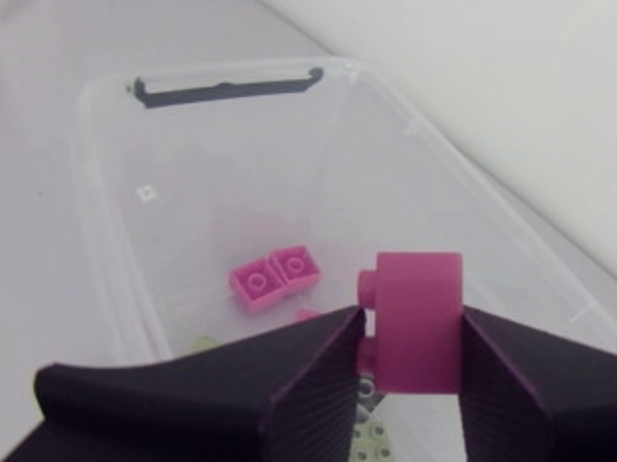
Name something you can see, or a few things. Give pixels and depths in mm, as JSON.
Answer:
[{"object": "magenta brick", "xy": [417, 324], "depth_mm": 98}, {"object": "black latch", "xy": [225, 86], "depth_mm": 254}]

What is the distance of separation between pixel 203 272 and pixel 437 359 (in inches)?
11.29

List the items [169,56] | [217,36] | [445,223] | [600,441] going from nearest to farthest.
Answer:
[600,441]
[445,223]
[169,56]
[217,36]

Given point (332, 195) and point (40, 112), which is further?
point (40, 112)

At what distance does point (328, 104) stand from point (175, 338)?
19.8 centimetres

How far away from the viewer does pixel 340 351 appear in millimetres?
83

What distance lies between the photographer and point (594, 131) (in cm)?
42.2

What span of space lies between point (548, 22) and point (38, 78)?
619 millimetres

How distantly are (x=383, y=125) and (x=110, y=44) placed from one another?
19.03 inches

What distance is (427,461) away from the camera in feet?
0.934

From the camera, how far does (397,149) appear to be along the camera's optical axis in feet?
0.860

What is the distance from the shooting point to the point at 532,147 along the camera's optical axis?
490mm

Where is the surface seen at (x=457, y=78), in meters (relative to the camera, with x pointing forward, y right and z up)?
(0.532, 0.186, 0.197)

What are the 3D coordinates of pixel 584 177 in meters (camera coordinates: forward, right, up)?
(0.454, 0.319, 0.060)

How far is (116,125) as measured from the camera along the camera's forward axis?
0.228 meters

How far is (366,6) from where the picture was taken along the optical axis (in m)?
0.591

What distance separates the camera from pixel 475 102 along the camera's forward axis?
1.724 ft

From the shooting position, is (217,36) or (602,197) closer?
(602,197)
